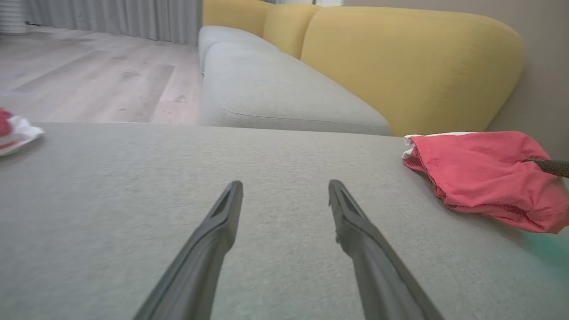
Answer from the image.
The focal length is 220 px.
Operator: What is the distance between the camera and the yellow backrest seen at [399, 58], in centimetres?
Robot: 72.5 centimetres
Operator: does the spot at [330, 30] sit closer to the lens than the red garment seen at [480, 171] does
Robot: No
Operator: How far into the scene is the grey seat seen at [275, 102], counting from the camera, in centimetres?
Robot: 56.3 centimetres
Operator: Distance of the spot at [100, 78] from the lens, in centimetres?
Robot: 139.4 centimetres
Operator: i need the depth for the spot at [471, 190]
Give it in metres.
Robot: 0.244 metres
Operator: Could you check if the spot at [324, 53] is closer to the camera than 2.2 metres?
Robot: Yes
